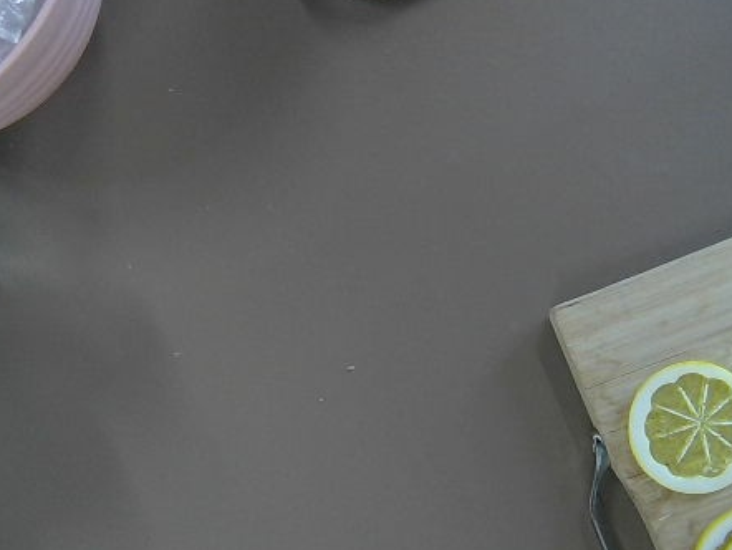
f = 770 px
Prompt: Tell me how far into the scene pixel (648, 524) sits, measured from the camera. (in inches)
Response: about 13.8 in

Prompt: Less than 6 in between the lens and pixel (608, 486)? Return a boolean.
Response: false

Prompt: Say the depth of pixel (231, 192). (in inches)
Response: about 15.8 in

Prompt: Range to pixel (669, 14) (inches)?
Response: about 15.3 in

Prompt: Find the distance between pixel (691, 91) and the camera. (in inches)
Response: about 15.1 in

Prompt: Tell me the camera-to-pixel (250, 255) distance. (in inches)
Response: about 15.6 in

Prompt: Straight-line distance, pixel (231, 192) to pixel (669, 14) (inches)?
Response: about 9.3 in

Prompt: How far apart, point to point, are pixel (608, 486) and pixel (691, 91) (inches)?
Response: about 7.7 in

